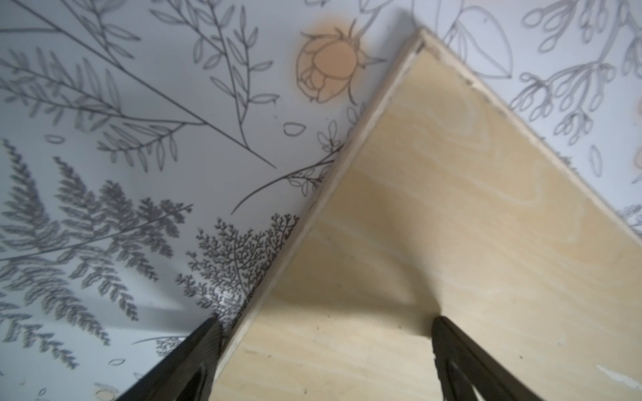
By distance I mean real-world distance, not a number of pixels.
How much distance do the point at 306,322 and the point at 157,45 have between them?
102mm

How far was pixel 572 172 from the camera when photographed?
0.284 feet

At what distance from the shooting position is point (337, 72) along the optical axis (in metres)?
0.070

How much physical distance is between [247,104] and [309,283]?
6.4 cm

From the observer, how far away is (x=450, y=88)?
0.234 ft

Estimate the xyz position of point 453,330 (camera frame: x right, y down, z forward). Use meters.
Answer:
(0.047, 0.044, 0.081)

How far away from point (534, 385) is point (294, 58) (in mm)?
192

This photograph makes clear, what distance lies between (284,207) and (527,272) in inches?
4.17

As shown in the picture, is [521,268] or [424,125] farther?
[521,268]

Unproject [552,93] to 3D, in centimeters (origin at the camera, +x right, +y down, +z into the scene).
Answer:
(7.9, -3.4, 7.8)

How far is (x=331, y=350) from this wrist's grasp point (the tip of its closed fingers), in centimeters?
1.4

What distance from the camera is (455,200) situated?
0.083 m

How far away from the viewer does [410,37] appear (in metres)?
0.068

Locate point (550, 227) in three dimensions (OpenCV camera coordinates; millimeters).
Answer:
(91, 11, 91)

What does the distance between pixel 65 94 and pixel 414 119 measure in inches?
4.09

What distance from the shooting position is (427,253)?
0.089m

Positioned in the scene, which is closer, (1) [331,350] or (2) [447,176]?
(2) [447,176]

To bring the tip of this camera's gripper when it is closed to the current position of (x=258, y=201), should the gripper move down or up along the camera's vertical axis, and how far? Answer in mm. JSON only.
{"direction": "up", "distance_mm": 50}

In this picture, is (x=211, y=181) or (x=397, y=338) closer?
(x=211, y=181)

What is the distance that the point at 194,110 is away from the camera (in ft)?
0.227

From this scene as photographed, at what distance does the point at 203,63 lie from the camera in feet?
0.215

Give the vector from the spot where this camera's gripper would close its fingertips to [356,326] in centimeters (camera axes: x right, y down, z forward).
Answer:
(1.4, 0.1, 0.2)

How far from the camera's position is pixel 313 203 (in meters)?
0.082

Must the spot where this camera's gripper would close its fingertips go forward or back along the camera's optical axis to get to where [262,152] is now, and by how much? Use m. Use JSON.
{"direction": "back", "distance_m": 0.020}

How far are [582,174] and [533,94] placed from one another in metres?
0.041
